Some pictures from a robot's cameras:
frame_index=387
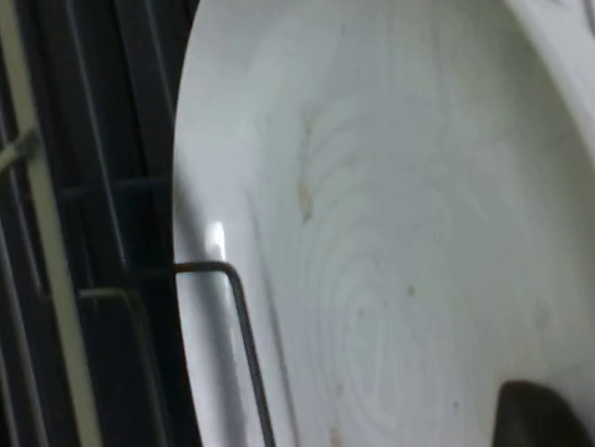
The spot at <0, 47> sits 24.4 cm from the camera.
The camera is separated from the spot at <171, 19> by 27.5 cm.
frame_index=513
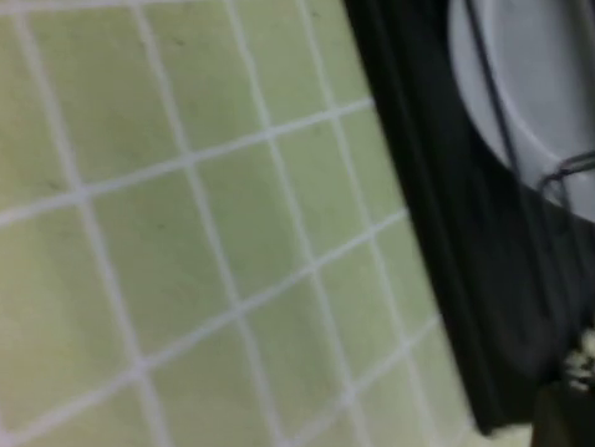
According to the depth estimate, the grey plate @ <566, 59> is 30.4 cm from the camera.
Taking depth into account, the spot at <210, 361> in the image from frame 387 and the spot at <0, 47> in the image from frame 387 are 12.2 cm apart.
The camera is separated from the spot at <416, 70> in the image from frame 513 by 27.2 cm.
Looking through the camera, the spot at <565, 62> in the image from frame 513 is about 30.5 cm away.
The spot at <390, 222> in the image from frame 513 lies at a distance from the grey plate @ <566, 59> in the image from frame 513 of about 10.2 cm.
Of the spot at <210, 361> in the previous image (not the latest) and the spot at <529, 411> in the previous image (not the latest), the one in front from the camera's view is the spot at <529, 411> in the previous image (not the latest).
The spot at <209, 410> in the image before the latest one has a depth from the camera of 22.2 cm.
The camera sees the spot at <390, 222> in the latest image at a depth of 27.5 cm.
